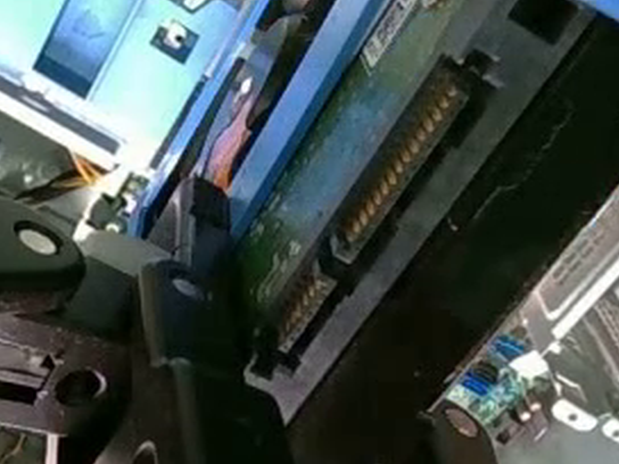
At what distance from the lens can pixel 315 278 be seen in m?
0.123

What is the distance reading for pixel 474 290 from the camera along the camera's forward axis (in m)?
0.117

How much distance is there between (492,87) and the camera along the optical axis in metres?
0.109

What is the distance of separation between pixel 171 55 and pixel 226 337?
156 mm

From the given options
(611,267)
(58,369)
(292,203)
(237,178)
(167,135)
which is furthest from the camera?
(611,267)

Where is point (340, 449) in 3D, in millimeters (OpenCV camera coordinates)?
(4, 31, 126)

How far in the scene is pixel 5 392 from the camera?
4.09 inches

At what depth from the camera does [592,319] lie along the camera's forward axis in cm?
40.1

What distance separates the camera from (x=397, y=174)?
0.381ft

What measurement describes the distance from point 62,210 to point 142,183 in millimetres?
54

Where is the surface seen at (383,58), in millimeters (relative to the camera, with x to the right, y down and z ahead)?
(10, -24, 129)

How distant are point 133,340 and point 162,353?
0.034ft

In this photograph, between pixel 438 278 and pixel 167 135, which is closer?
pixel 438 278

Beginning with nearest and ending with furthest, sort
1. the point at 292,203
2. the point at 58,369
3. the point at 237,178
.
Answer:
the point at 58,369 < the point at 292,203 < the point at 237,178

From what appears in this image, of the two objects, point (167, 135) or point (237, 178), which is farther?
point (167, 135)

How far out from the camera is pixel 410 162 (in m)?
0.115

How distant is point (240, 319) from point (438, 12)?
0.050 metres

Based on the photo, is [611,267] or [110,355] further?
[611,267]

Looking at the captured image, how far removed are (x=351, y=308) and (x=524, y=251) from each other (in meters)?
0.023

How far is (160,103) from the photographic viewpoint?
25.9 cm

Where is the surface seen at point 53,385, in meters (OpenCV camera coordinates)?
(-0.031, 0.019, 0.107)

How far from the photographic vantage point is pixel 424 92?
114 mm
